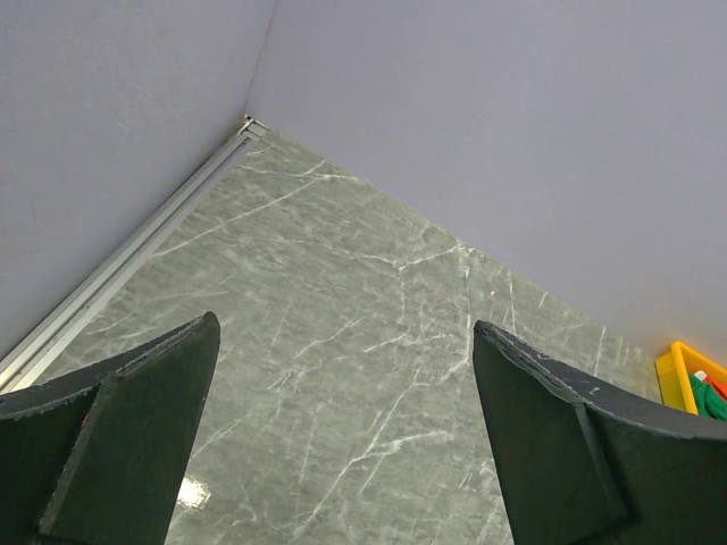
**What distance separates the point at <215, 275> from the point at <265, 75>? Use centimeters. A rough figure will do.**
It's about 38 centimeters.

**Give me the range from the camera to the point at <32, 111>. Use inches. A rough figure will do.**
Its depth is about 13 inches.

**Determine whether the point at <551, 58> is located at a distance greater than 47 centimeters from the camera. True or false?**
True

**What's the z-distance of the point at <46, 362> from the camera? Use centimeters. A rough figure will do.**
Depth: 45 centimeters.

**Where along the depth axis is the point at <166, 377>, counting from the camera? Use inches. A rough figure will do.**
Roughly 4 inches from the viewpoint.

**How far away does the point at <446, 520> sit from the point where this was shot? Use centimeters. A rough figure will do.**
Roughly 54 centimeters from the viewpoint.

